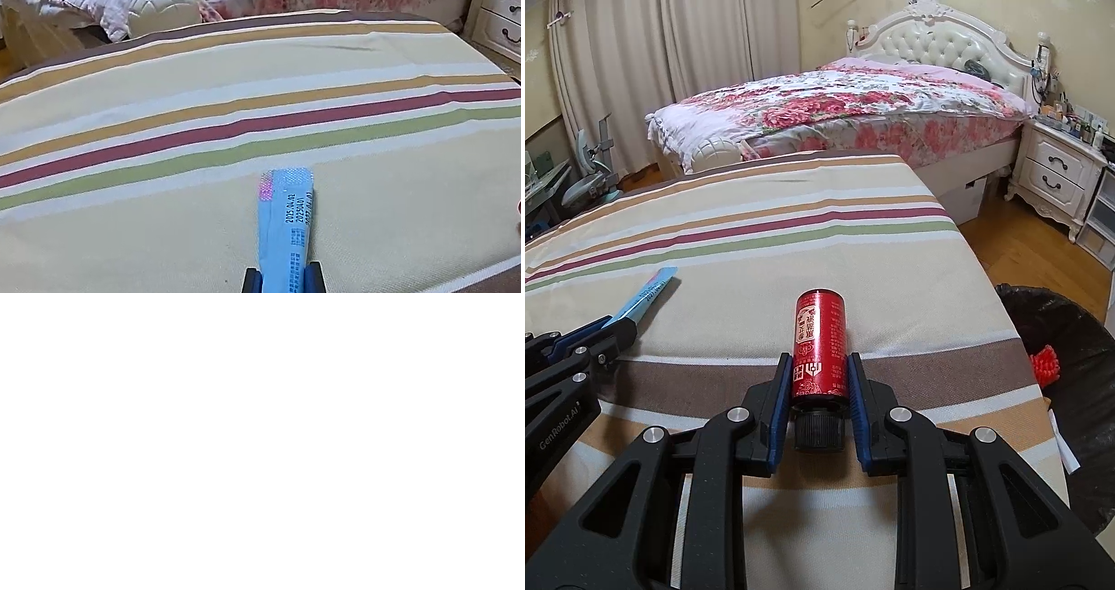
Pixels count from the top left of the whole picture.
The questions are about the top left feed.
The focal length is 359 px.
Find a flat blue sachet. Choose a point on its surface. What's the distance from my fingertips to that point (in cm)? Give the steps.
Where the fingertips would meet: pixel (281, 283), depth ≈ 13.1 cm
Flat blue sachet: pixel (284, 247), depth ≈ 12.8 cm
Ahead = object depth − fingertip depth = 12.8 − 13.1 = -0.3 cm
Right of the fingertips ≈ 0.1 cm
Down from the fingertips ≈ -1.4 cm
Straight-line distance = √(ahead² + right² + down²) = √((-0.3)² + 0.1² + (-1.4)²) = 1.4 cm
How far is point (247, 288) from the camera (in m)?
0.107
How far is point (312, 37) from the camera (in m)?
0.268
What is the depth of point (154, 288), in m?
0.130
